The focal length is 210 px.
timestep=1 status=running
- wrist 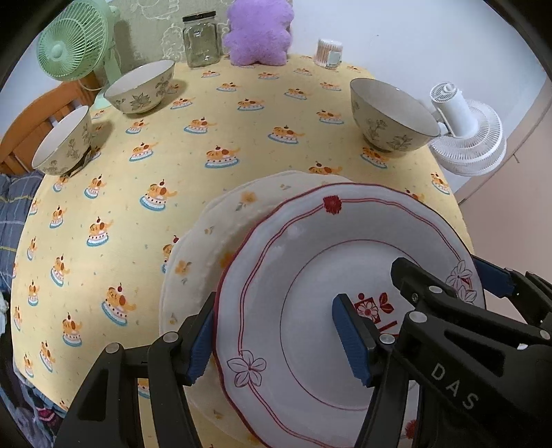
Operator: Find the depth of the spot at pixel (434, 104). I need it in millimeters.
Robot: 360
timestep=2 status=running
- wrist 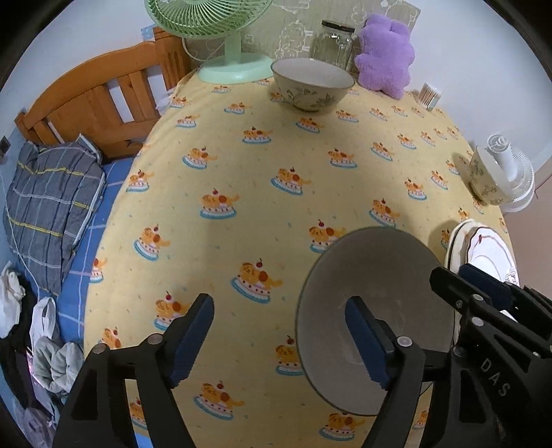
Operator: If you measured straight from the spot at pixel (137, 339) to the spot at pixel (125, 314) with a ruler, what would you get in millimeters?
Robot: 28
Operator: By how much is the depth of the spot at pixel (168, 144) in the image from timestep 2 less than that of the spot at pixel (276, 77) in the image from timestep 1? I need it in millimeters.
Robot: 68
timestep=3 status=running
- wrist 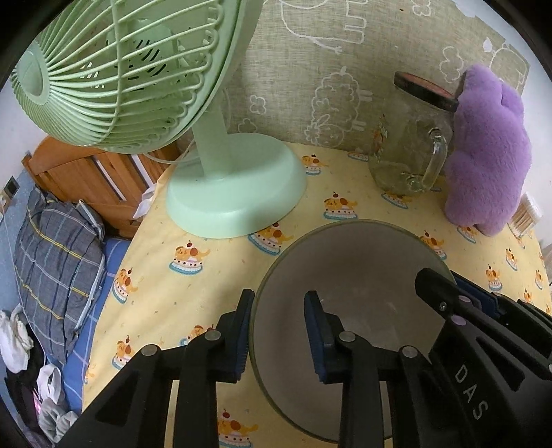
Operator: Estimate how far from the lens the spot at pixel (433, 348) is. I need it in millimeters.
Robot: 86
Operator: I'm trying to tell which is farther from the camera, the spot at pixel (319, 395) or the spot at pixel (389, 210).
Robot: spot at pixel (389, 210)
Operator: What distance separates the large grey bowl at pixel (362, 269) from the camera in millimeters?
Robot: 130
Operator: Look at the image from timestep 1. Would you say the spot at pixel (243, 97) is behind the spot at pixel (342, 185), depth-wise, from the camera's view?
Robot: yes
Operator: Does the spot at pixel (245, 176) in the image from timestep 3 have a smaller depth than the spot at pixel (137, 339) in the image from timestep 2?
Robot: no
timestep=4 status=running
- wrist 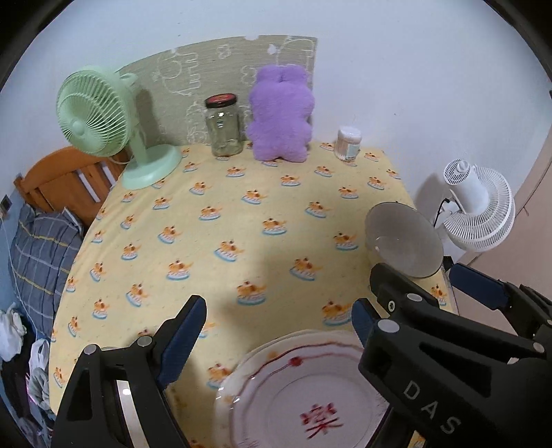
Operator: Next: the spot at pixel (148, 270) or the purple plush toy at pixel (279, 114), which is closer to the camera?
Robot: spot at pixel (148, 270)
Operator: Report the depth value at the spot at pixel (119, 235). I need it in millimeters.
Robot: 328
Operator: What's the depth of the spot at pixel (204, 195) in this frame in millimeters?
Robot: 384
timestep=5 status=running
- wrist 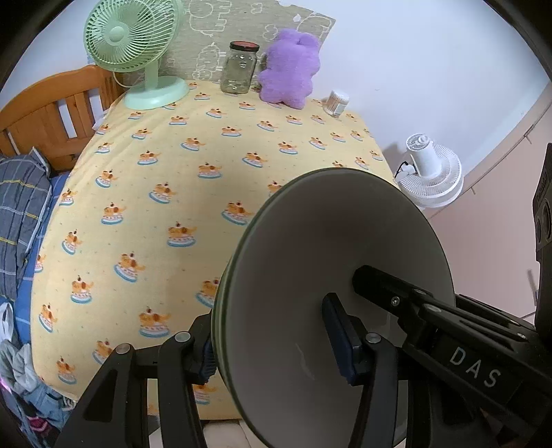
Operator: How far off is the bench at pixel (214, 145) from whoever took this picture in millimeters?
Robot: 340
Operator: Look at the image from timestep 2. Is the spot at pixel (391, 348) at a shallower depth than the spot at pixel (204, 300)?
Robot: yes
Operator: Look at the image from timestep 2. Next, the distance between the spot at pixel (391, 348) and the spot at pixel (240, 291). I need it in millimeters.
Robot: 139
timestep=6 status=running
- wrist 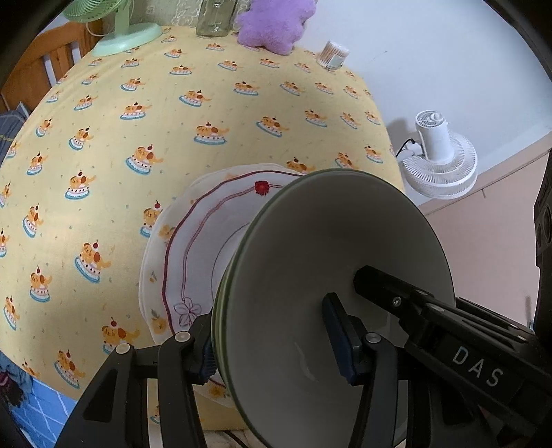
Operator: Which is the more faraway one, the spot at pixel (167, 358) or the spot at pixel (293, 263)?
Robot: spot at pixel (293, 263)
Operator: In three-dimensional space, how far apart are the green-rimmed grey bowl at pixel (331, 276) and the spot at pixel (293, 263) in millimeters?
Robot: 30
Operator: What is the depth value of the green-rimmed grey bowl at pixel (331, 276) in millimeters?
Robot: 122
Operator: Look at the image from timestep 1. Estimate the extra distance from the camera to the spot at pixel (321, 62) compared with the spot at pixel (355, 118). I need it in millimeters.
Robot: 131
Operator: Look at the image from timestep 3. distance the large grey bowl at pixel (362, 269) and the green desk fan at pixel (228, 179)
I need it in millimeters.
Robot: 166
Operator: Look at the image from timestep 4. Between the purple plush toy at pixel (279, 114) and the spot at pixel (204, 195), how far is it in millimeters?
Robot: 219
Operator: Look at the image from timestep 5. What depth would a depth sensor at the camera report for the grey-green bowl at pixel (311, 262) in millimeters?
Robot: 113
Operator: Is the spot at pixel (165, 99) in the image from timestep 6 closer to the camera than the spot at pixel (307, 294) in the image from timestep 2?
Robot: no
